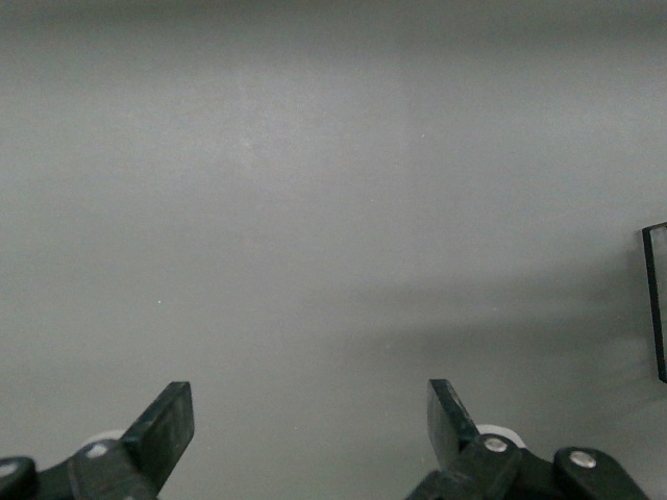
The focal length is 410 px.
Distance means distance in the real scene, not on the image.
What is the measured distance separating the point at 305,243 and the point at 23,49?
0.446 meters

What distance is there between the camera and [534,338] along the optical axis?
56.7 cm

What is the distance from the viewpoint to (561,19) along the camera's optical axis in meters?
0.507

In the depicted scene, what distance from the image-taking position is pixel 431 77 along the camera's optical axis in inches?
20.49

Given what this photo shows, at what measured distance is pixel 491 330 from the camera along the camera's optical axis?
567 millimetres

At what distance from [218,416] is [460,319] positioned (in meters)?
0.378

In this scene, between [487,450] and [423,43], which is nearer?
[487,450]

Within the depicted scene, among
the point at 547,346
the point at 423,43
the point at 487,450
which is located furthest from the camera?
the point at 547,346

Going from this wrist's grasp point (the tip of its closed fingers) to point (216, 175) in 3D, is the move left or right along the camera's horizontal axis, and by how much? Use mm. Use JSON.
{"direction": "left", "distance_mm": 152}

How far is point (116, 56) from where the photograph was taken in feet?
1.718

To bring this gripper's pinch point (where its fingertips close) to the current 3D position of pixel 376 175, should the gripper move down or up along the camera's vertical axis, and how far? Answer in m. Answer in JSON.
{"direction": "up", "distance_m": 0.168}

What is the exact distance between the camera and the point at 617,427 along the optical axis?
58.3cm

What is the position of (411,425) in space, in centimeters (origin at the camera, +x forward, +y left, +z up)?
(58.8, -10.9, -25.0)

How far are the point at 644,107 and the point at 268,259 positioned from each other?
21.01 inches

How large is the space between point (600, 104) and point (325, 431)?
58.5 centimetres

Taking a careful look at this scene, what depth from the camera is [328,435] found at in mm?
592

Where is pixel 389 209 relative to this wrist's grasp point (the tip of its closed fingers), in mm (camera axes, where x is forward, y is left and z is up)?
(381, -81, 122)

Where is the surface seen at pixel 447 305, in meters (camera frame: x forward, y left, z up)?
(0.563, -0.154, -0.071)

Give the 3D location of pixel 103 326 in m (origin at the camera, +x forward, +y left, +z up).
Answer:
(0.576, 0.335, -0.104)

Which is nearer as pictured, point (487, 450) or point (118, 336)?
point (487, 450)

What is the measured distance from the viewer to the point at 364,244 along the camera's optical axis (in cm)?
55.3

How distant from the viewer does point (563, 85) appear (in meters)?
0.518

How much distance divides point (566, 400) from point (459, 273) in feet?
0.814

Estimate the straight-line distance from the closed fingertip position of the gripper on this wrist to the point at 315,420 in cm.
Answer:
46.3

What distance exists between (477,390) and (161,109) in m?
0.585

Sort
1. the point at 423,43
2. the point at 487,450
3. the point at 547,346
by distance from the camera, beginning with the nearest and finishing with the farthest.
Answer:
the point at 487,450, the point at 423,43, the point at 547,346

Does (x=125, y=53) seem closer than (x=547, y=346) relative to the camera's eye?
Yes
